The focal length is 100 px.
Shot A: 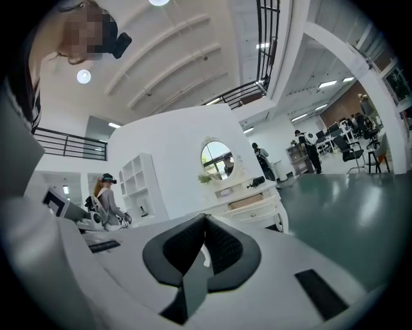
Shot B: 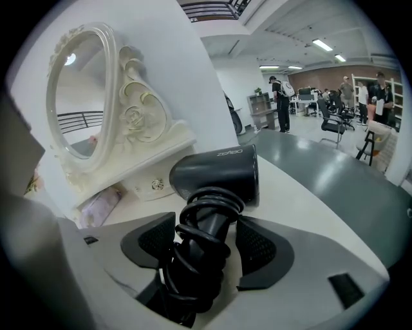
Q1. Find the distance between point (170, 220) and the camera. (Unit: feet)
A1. 0.3 feet

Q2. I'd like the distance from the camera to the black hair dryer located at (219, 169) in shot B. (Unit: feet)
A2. 0.3 feet

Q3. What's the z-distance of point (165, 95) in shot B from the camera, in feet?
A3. 0.7 feet

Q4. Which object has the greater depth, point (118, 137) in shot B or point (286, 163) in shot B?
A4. Point (286, 163) in shot B

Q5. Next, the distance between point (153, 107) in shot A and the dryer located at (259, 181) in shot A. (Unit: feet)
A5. 20.5 feet

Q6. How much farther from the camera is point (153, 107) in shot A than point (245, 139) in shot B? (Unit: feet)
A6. 7.0 feet

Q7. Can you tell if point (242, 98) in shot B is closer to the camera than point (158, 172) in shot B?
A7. No

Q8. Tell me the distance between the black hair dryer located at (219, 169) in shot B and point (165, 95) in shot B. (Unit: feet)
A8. 0.9 feet

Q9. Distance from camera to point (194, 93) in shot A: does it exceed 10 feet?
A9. Yes

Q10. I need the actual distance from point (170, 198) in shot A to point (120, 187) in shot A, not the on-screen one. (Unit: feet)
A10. 4.4 feet

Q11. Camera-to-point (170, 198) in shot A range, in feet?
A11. 5.2 feet

